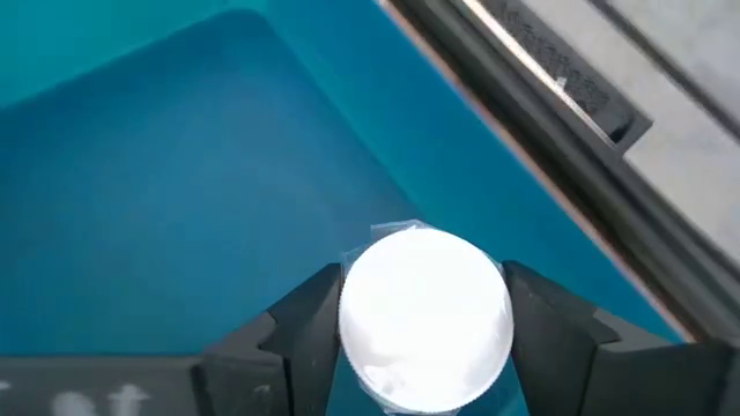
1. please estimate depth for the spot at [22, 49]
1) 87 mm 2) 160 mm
2
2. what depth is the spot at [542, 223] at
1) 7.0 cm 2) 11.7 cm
2
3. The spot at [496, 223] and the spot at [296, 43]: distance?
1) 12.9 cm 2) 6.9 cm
1
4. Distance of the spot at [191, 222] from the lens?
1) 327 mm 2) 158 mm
2
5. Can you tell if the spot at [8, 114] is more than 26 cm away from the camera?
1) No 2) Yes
1
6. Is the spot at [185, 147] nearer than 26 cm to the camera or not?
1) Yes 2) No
1
